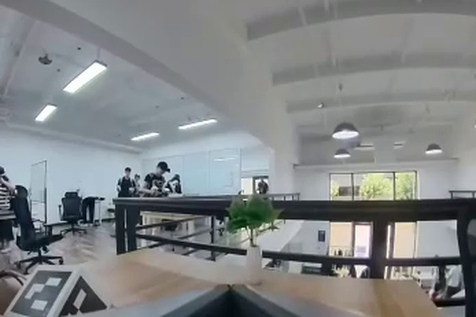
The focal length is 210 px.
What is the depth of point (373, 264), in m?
0.665
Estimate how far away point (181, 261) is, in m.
0.835
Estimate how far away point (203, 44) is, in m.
2.081
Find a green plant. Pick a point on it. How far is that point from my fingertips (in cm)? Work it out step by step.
Where the fingertips would meet: pixel (219, 280), depth: about 10.7 cm
Green plant: pixel (254, 216), depth: about 56.2 cm
Forward = object depth - fingertip depth = 56.2 - 10.7 = 45.5 cm
Right of the fingertips: about 6.9 cm
Down from the fingertips: about 3.8 cm
Distance = sqrt(forward^2 + right^2 + down^2) = sqrt(45.5^2 + 6.9^2 + 3.8^2) = 46.2 cm
